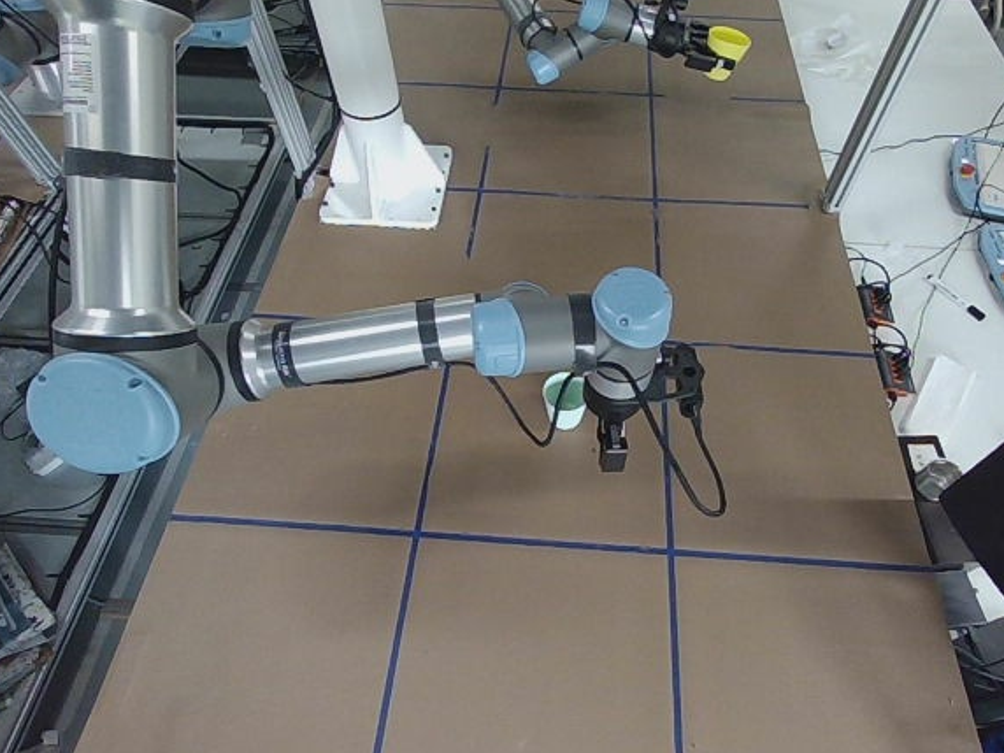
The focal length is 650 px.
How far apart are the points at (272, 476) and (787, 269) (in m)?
1.066
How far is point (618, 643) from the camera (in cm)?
93.3
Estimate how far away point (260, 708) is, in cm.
88.6
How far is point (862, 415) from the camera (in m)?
1.148
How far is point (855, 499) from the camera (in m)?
1.056
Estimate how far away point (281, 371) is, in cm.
72.9
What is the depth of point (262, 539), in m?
1.016
